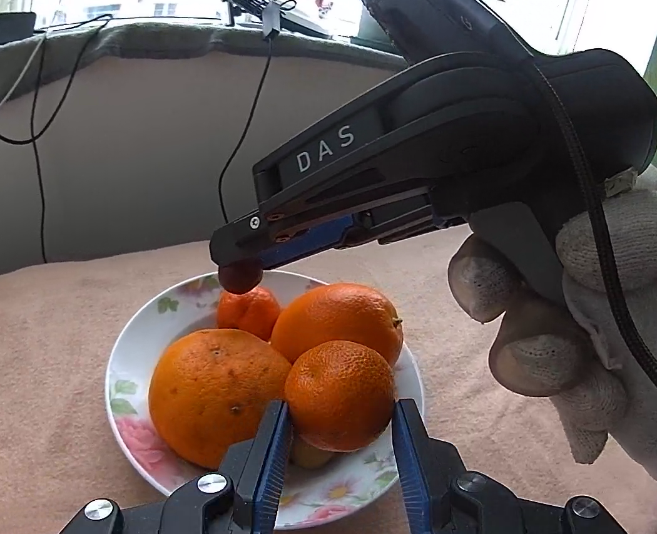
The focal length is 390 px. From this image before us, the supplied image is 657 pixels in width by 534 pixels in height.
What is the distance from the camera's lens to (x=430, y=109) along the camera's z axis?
0.09 meters

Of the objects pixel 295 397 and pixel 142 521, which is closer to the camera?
pixel 142 521

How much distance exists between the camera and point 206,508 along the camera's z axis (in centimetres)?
6.5

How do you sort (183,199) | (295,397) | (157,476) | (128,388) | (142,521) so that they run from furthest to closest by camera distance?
(183,199), (128,388), (157,476), (295,397), (142,521)

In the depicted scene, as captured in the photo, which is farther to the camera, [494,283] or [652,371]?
[494,283]

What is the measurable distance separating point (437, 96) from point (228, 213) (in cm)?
43.2

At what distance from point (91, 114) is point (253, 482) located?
1.352 feet

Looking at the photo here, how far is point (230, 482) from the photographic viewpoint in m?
0.07

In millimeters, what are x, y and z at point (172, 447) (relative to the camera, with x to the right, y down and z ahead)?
(-72, 80, 151)

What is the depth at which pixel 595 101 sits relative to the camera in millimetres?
74

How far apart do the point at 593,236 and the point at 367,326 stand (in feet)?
0.40

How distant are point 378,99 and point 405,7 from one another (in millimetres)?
47

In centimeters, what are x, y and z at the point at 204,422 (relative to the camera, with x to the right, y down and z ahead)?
(-5.2, 6.3, 14.3)

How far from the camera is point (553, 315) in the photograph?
0.338 feet

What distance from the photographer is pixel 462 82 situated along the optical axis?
0.265 ft

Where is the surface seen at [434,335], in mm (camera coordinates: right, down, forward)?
(86, 55, 302)

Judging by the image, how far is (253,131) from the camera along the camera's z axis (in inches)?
17.44

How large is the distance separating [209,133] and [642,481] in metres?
0.55

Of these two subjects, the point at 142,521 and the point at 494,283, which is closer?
the point at 142,521

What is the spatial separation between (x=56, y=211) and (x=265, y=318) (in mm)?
327

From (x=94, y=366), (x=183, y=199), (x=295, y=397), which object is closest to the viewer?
(x=295, y=397)

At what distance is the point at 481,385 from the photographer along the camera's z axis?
0.857ft

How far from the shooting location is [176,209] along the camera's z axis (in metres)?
0.45
